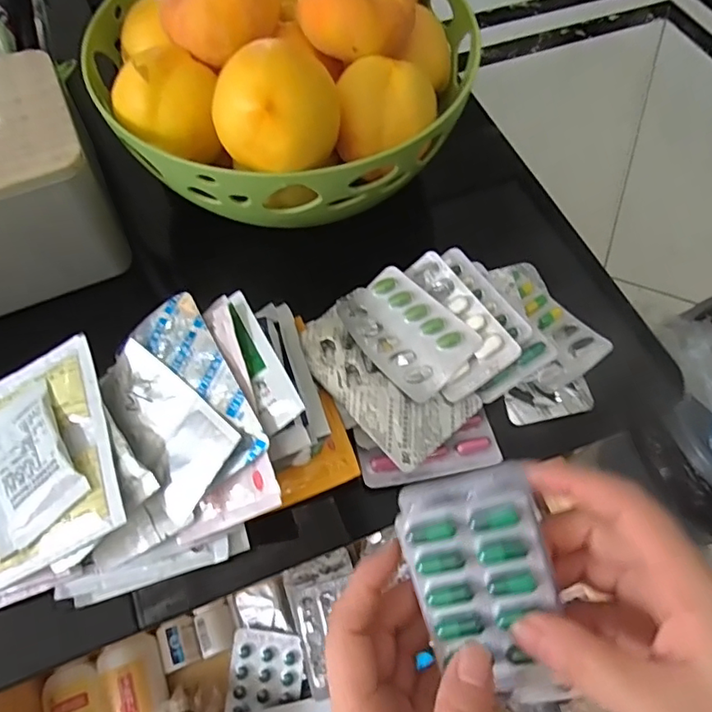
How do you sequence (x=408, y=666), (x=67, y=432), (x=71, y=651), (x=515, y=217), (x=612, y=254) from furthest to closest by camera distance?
(x=612, y=254), (x=515, y=217), (x=71, y=651), (x=67, y=432), (x=408, y=666)

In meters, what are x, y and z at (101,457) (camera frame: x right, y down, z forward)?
(-0.130, 0.052, 0.274)

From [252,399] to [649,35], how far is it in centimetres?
123.3

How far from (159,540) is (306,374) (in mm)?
117

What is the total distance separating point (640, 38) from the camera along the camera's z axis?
3.498ft

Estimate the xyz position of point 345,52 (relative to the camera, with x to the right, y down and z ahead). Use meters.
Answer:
(-0.006, -0.179, 0.317)

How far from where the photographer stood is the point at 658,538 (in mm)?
203

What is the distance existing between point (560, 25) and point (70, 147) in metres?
1.20

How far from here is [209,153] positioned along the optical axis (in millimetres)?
330

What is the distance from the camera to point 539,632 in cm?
21.1

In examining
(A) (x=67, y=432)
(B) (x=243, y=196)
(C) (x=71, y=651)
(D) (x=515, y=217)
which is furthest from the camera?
(D) (x=515, y=217)

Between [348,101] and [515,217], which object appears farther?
[515,217]

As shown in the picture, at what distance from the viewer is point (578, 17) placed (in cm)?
118.5

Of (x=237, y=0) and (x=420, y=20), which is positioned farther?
(x=420, y=20)

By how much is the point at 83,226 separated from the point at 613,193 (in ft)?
2.95

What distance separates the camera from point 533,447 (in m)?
0.71

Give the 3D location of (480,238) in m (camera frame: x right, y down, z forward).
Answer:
(0.175, -0.164, 0.755)

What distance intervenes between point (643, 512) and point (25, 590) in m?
0.30

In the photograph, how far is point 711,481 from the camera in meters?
0.47

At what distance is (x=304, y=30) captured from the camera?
325mm

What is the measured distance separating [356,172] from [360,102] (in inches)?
1.55

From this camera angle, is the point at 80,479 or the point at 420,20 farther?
the point at 420,20

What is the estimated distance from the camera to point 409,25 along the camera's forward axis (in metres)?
0.32
